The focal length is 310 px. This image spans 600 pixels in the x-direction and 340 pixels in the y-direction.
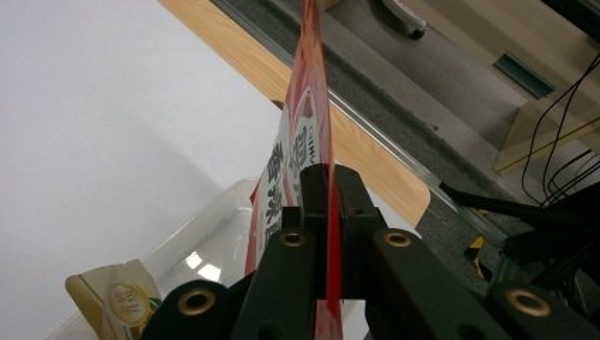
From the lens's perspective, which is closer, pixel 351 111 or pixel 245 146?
pixel 245 146

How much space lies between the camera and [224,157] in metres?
0.36

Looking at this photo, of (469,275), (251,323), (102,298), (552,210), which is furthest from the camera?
(469,275)

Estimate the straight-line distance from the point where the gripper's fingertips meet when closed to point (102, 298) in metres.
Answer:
0.11

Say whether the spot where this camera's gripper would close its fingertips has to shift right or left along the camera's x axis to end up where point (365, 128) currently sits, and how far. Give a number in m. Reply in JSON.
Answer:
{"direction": "right", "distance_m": 0.271}

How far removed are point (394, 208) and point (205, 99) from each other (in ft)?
0.95

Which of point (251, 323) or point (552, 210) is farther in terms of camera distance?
point (552, 210)

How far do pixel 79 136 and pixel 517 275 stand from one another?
56.00 inches

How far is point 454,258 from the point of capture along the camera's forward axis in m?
1.18

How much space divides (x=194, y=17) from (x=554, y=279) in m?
1.31

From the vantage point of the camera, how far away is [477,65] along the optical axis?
1.75 metres

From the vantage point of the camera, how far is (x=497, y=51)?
112.4 centimetres

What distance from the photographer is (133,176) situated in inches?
12.63

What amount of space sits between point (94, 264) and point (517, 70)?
1373 mm

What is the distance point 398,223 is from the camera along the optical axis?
39.4cm

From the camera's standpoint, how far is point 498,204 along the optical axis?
1.15 meters

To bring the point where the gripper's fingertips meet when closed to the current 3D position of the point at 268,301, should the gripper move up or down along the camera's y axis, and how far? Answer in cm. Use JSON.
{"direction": "down", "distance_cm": 1.7}

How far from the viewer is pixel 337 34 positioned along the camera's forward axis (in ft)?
5.00

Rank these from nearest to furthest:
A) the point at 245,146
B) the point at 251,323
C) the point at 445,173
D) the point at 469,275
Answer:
the point at 251,323 → the point at 245,146 → the point at 469,275 → the point at 445,173

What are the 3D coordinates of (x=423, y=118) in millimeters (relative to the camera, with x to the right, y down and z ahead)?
(576, -237, 1420)

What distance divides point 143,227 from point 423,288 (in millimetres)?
304

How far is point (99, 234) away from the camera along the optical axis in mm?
287

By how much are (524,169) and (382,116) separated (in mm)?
630

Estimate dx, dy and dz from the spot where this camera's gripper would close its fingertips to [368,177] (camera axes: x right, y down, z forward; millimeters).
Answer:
(89, 5, 322)

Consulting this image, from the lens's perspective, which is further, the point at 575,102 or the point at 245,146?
the point at 575,102

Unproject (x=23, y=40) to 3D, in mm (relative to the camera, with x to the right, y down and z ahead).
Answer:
(-322, -151, 357)

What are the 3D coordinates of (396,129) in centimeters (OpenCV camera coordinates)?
(42.6, -17.4, 134.2)
